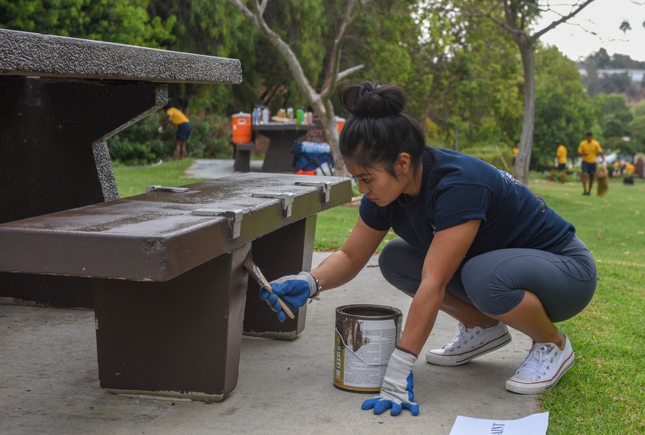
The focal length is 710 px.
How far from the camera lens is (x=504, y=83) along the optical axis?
24.0m

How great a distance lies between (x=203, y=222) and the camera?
196 cm

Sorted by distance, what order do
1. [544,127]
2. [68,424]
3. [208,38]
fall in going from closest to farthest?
[68,424]
[208,38]
[544,127]

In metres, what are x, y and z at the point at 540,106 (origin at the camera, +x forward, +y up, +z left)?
(33.88, 5.28, -10.39)

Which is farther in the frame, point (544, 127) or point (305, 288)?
point (544, 127)

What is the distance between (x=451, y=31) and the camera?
21.9 metres

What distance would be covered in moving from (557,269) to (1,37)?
196cm

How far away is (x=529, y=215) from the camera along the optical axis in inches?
104

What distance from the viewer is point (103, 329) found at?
2500 mm

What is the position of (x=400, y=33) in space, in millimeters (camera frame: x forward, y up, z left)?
(22000, 5687, -2429)

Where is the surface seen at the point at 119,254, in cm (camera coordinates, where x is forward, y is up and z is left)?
(170, -9, 49)

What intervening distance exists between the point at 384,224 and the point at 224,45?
55.5 ft

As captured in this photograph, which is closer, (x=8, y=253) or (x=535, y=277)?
(x=8, y=253)

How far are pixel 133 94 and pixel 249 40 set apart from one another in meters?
16.9

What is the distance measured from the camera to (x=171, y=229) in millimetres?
1802

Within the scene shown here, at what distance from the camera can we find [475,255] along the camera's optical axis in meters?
2.64

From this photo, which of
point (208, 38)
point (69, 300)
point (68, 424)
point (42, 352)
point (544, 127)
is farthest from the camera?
point (544, 127)

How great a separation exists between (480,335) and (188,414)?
124cm

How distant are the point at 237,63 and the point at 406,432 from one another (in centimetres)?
218

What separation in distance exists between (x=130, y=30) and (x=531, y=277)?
1409 cm

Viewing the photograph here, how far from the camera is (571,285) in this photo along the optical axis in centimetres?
256

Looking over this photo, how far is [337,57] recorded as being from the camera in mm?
9500

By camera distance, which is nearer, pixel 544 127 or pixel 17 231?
pixel 17 231
